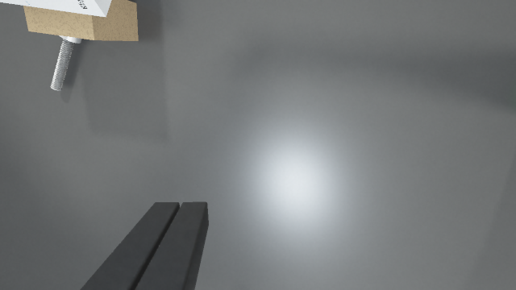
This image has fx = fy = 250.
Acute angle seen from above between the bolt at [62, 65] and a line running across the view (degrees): 59
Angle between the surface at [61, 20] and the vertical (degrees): 90
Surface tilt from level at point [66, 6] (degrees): 52
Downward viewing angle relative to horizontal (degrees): 68
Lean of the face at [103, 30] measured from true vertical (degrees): 0
